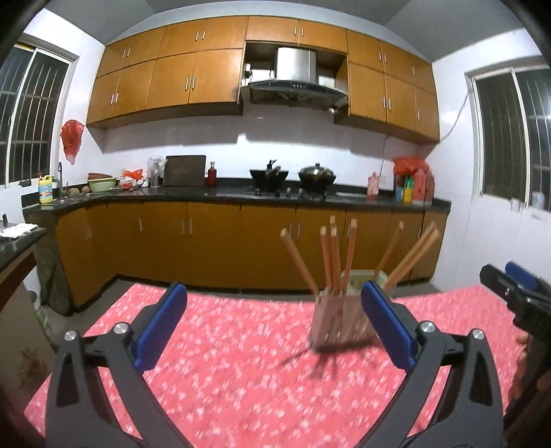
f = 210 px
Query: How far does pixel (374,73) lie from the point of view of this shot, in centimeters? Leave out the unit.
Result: 143
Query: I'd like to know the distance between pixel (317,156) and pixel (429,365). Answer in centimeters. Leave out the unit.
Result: 208
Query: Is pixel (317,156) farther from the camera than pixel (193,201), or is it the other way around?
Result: pixel (317,156)
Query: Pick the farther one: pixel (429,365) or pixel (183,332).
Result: pixel (183,332)
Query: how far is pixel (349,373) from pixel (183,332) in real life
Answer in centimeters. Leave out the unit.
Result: 33
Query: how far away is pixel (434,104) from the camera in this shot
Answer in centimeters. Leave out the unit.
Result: 152
